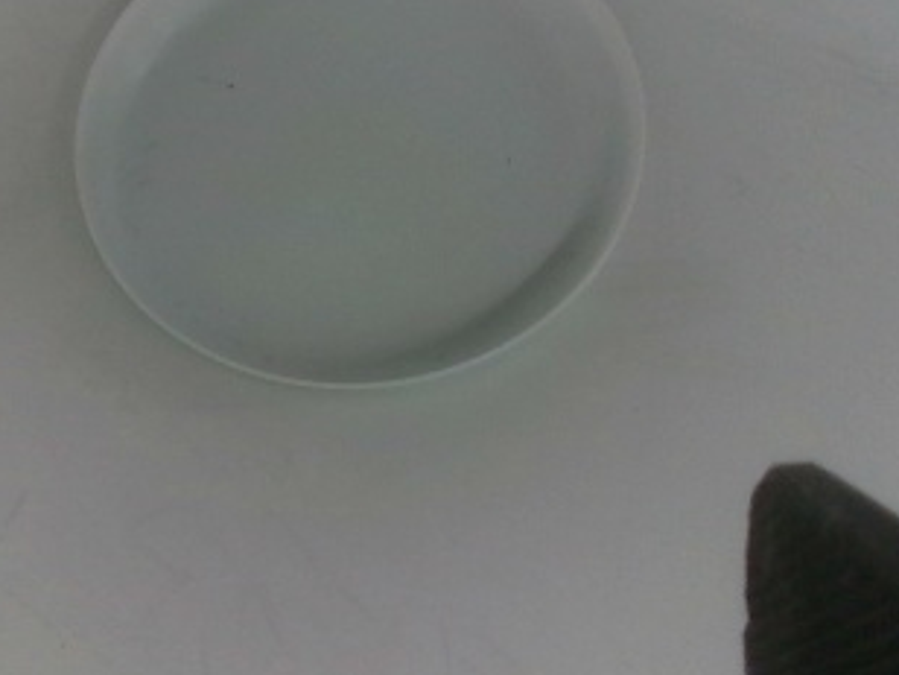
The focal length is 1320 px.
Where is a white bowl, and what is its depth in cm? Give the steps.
Location: (360, 109)
Edges: (77, 140), (643, 140)
Size in the image = 643 - 77 = 566 px
Real size ≈ 19.0 cm
Depth = focal length * real size / size in the image = 1320 * 19.0 / 566 = 44.3 cm
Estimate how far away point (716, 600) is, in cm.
37.7
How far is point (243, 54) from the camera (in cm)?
48.1
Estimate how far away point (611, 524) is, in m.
0.390
